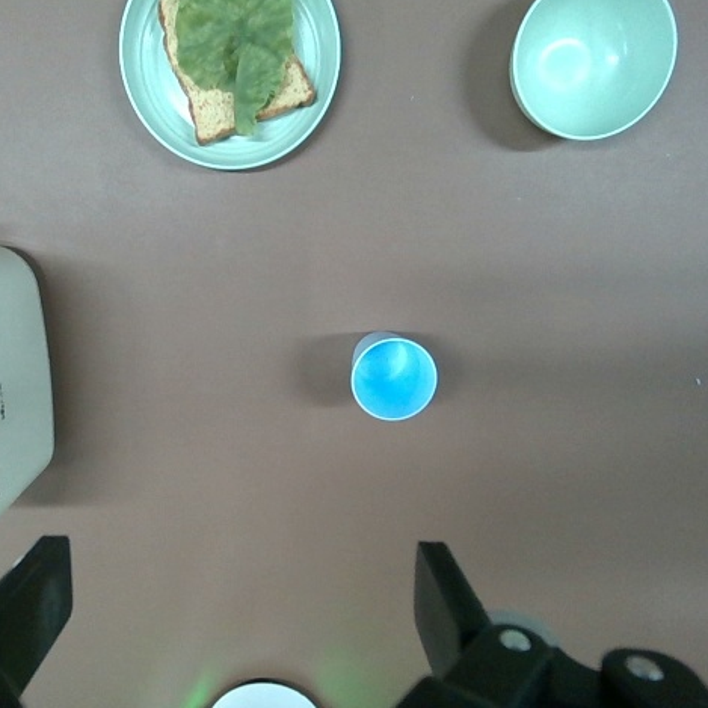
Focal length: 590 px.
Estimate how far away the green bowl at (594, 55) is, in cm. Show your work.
Real size ≈ 13.7 cm
Opposite edges: (510, 61), (674, 61)
Size in the image = 674 − 510 = 164 px
Depth = focal length × real size / size in the image = 590 × 13.7 / 164 = 49.3 cm
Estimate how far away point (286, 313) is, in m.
0.60
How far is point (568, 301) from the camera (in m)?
0.59
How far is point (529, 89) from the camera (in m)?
0.53
